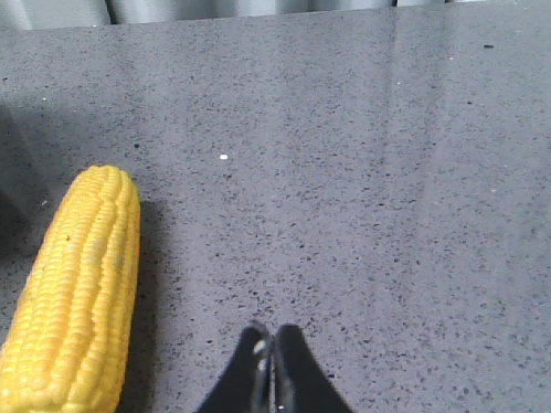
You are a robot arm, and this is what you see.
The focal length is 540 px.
From the lens, the surface at (x=481, y=361) is about 247 millimetres away.
The estimated depth of the corn at (x=72, y=302) from the camera is 224 millimetres.
Between the surface at (x=36, y=404) and the surface at (x=243, y=235), the one lying at greater depth is the surface at (x=243, y=235).
In this image, the depth of the surface at (x=225, y=127) is roughly 410 millimetres.
The segment joining the surface at (x=343, y=89) and the corn at (x=72, y=302) has a length of 296 millimetres.
Of the surface at (x=260, y=347) and the surface at (x=343, y=89), the one farther from the camera is the surface at (x=343, y=89).
